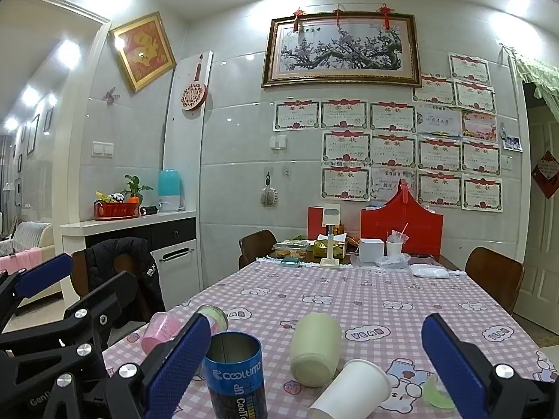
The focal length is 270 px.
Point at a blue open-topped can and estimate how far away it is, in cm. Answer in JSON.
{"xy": [235, 381], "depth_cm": 22.5}
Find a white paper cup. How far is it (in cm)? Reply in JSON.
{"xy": [350, 391], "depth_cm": 25.8}
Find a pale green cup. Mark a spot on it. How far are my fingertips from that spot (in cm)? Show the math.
Where the fingertips would meet: pixel (316, 314), depth ≈ 12.9 cm
Pale green cup: pixel (316, 349), depth ≈ 33.6 cm
Forward = object depth - fingertip depth = 33.6 - 12.9 = 20.7 cm
Right of the fingertips ≈ 0.2 cm
Down from the fingertips ≈ 10.9 cm
Distance = sqrt(forward^2 + right^2 + down^2) = sqrt(20.7^2 + 0.2^2 + 10.9^2) = 23.4 cm
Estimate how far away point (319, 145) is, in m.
1.458
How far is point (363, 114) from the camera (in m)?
1.379
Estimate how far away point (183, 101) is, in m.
1.505
